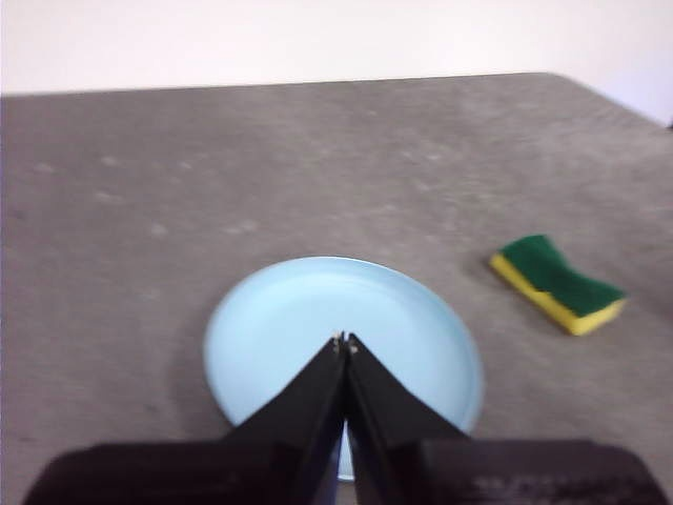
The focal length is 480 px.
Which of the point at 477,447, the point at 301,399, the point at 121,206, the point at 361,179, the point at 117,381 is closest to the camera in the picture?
the point at 477,447

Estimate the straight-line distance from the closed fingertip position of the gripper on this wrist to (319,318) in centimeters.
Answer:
27.2

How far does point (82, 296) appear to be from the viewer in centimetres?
39.2

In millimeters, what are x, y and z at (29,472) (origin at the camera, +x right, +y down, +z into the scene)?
(-186, 130, 281)

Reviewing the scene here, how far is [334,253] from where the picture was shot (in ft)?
1.59

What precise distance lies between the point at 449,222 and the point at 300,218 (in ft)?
0.57

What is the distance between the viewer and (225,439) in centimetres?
8.0

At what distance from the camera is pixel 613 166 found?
735 mm

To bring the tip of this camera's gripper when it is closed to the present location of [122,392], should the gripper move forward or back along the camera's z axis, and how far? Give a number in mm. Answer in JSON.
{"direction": "forward", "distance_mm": 198}

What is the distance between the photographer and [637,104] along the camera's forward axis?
128.8cm

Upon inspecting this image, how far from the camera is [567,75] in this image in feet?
3.59

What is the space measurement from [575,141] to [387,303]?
55.0 cm

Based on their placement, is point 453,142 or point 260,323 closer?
point 260,323

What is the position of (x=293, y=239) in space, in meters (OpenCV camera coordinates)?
(-0.052, -0.014, 0.491)

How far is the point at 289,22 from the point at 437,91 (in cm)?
30.0

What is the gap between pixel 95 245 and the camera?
0.44m

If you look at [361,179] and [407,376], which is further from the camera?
[361,179]

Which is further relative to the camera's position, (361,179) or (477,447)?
(361,179)

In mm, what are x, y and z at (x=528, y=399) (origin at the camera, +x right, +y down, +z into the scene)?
(144, 114, 375)

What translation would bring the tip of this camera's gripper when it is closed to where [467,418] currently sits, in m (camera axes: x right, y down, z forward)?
(0.084, 0.087, 0.196)

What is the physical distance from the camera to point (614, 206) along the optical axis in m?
0.64

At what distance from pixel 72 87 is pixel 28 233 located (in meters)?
0.32

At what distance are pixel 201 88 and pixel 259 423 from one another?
74.5cm

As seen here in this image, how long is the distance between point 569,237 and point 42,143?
0.63 meters

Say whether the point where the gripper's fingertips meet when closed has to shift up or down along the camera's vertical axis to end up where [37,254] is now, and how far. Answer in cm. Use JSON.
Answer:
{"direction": "up", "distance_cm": 2.6}

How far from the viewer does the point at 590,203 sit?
2.084 ft

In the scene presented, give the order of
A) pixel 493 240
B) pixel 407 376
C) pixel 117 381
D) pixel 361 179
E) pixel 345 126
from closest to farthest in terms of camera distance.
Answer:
1. pixel 117 381
2. pixel 407 376
3. pixel 493 240
4. pixel 361 179
5. pixel 345 126
